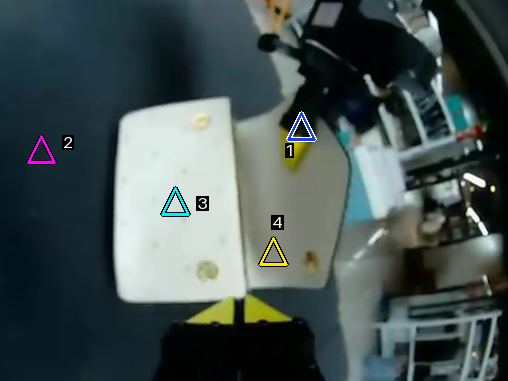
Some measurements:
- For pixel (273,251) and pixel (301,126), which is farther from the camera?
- pixel (273,251)
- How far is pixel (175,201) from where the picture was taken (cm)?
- 21.8 centimetres
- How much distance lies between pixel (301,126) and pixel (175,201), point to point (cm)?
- 13.0 centimetres
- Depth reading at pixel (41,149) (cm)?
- 19.4 centimetres
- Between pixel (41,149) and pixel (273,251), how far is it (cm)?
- 28.2 centimetres
